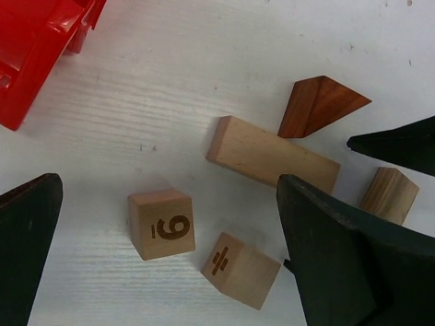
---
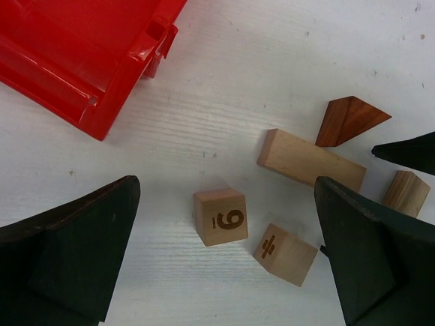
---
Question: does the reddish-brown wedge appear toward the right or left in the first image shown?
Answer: Right.

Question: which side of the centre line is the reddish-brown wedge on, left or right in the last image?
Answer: Right.

